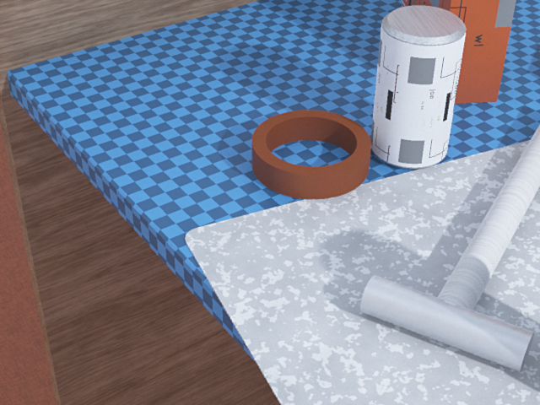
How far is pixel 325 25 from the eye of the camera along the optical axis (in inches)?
38.32

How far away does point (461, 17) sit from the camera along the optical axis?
31.01 inches

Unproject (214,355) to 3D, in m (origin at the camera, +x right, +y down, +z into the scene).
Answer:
(-0.081, 0.225, 1.311)

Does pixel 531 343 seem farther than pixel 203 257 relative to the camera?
No

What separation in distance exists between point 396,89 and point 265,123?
0.391ft

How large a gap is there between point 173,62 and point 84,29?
9.8 cm

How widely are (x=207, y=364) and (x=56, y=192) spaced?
16.97 inches

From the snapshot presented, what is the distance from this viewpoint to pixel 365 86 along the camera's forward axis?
867mm

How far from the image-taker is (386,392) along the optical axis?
1.826 ft

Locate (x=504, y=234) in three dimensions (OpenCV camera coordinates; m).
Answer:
(0.171, 0.023, 0.649)

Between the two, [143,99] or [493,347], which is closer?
[493,347]

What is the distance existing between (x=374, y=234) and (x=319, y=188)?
61 millimetres

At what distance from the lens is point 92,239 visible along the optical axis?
105.9 centimetres

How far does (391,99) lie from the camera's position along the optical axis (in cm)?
71.8

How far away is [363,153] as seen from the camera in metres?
0.727

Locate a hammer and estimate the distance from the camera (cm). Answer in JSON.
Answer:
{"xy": [468, 281], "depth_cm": 60.3}

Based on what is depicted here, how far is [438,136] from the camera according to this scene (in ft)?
2.409

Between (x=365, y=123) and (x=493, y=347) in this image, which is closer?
(x=493, y=347)
